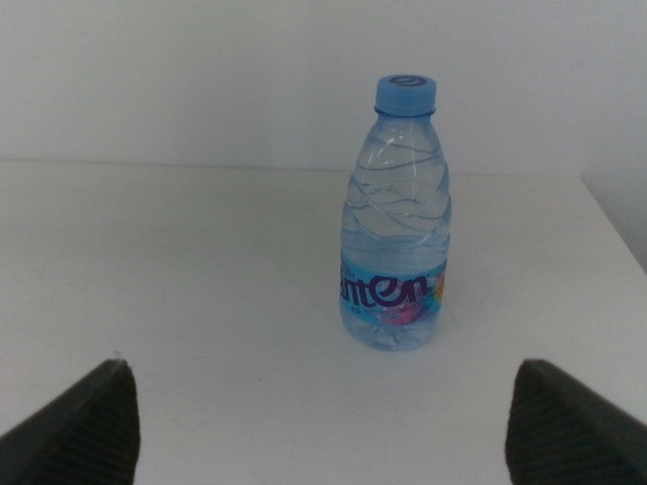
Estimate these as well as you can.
[INFO] Gripper-view vertical move to the blue cap at (404, 89): up
[INFO] the blue cap at (404, 89) camera depth: 31.3 centimeters
[INFO] camera range to the bottle at (395, 237): 34.6 centimeters
[INFO] the bottle at (395, 237) left or right of hand: right
[INFO] sideways move to the blue cap at (404, 89): right: 5.1 centimeters
